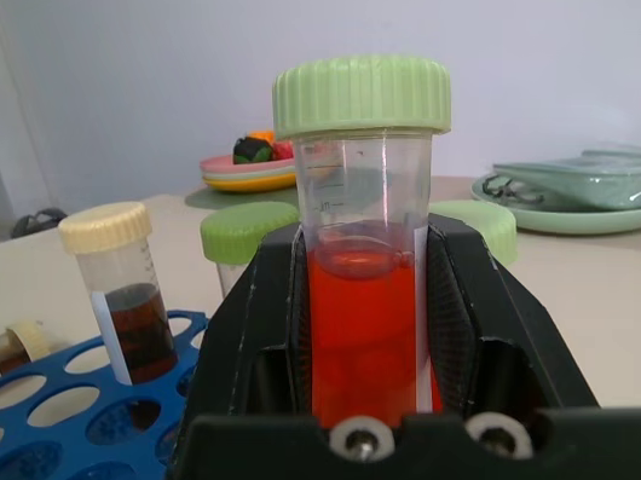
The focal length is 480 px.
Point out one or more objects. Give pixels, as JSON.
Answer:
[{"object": "red tube", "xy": [327, 191]}]

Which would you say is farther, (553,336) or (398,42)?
(398,42)

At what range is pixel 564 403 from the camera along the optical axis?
2.64 inches

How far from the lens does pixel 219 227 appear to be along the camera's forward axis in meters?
0.17

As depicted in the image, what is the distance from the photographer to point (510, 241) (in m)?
0.14

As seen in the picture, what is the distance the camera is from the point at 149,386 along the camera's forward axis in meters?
0.21

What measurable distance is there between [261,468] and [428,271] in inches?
1.93

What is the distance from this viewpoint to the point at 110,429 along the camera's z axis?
0.639ft

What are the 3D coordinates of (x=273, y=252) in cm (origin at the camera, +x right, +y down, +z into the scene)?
(-0.8, 0.2, 8.6)

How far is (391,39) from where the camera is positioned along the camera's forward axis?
2.238 feet

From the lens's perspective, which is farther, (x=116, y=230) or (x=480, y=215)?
(x=116, y=230)

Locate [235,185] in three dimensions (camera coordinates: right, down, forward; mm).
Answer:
(-129, -83, 727)

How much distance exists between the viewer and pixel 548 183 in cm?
47.1

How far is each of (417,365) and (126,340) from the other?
156 mm

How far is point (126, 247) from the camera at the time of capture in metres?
0.20

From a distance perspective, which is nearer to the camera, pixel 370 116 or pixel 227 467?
pixel 227 467

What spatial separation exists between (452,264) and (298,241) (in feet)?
0.09

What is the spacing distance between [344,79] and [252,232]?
0.10 meters
